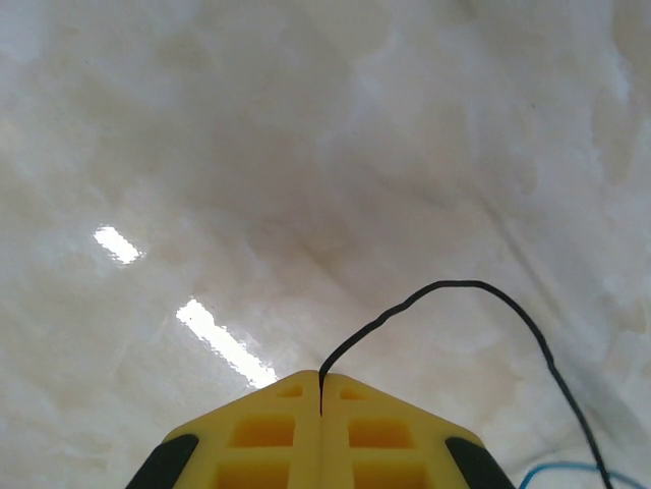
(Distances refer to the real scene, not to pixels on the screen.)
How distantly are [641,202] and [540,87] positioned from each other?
0.052 metres

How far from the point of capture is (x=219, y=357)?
13.2cm

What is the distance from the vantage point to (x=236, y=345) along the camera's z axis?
132 millimetres

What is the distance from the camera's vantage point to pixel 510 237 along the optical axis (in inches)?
5.09

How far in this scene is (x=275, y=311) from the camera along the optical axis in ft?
0.426

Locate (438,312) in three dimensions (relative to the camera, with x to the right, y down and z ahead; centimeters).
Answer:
(4.0, 2.1, 13.4)

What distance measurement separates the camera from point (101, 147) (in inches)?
4.51

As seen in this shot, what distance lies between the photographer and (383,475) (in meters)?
0.060

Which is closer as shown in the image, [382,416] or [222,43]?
[382,416]

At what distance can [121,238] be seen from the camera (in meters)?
0.121

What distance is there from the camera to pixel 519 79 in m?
0.118

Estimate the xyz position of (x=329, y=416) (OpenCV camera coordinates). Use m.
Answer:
(0.002, 0.030, 0.071)

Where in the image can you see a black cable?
(478, 283)

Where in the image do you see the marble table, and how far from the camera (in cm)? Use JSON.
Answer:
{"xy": [305, 153], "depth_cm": 11.9}

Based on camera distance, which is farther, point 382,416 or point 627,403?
point 627,403

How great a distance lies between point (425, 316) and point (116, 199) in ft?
0.341

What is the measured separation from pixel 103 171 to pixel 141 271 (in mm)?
32

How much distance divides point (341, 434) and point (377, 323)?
0.070m

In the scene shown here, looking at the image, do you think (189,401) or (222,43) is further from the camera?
(189,401)
